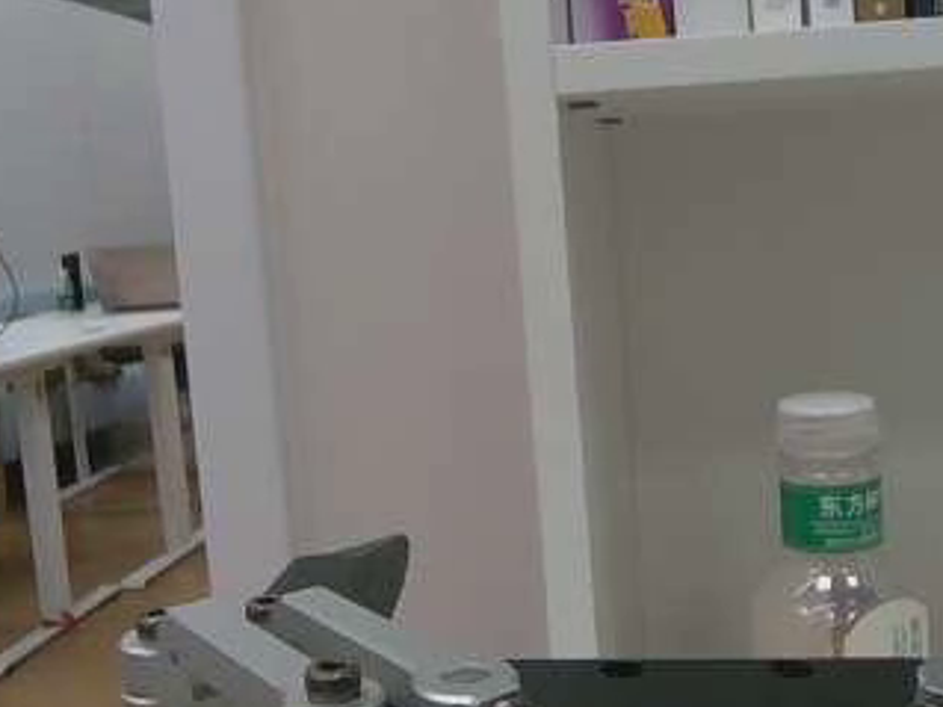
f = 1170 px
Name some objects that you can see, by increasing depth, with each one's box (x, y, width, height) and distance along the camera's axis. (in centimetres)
- clear plastic bottle: [751, 393, 174, 267]; 44.9 cm
- laptop: [83, 246, 97, 65]; 416.9 cm

